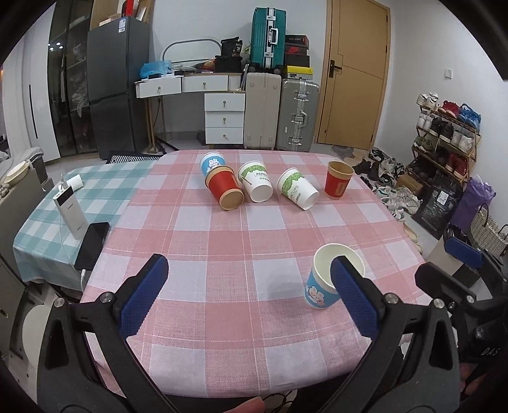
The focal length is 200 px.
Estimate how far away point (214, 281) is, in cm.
28.6
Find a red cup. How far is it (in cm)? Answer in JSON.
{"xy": [339, 174], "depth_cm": 43.5}
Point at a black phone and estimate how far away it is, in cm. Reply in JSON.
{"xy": [92, 244], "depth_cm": 39.5}
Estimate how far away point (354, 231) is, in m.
0.392
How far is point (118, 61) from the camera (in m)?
1.099
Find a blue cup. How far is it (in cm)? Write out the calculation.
Location: (214, 159)
Opposite edges: (201, 168), (222, 155)
Size in pixels = √((222 − 201)² + (168 − 155)²) = 25 px
Real size ≈ 6.6 cm
Depth = focal length × real size ÷ size in pixels = 200 × 6.6 ÷ 25 = 52.8 cm
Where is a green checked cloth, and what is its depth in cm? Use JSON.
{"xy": [106, 204], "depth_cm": 55.3}
